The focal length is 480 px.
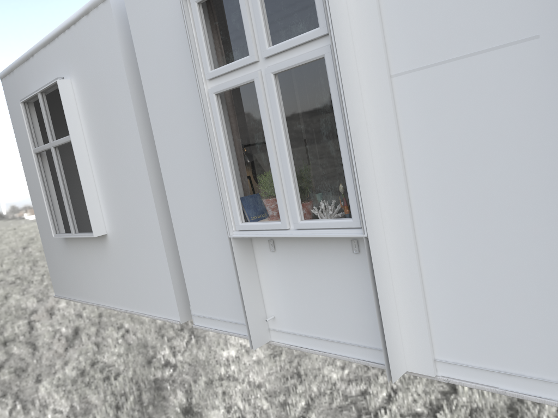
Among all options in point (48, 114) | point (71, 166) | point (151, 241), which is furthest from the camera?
point (71, 166)

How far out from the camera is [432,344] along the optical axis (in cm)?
249

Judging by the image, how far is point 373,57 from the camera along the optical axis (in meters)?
2.34

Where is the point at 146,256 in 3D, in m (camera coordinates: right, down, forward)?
(-1.18, 0.44, 4.33)

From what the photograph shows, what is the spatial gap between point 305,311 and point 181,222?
1.32 meters

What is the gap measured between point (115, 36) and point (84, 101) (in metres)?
0.87

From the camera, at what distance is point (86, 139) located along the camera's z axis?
15.2 ft

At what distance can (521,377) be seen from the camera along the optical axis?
2.21 metres

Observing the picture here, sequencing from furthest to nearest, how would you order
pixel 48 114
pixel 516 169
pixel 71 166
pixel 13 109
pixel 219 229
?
pixel 71 166
pixel 13 109
pixel 48 114
pixel 219 229
pixel 516 169

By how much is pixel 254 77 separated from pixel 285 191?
0.68 m

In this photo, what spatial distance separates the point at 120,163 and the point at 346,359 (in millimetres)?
2637

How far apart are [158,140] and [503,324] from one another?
275 centimetres

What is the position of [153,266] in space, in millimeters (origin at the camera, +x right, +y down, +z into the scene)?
(-1108, 524, 4281)

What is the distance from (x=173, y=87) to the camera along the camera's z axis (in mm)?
3524

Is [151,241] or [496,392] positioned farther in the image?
[151,241]

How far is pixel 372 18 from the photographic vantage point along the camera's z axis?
2299 mm

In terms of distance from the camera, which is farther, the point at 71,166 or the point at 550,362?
the point at 71,166

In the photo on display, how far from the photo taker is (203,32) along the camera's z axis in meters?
2.99

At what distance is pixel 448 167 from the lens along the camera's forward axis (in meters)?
2.23

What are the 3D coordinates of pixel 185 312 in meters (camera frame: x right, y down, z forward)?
(-0.81, 0.91, 4.21)

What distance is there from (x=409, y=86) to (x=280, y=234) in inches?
44.1

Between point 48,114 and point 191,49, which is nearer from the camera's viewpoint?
point 191,49

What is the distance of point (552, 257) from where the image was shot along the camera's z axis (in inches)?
79.0
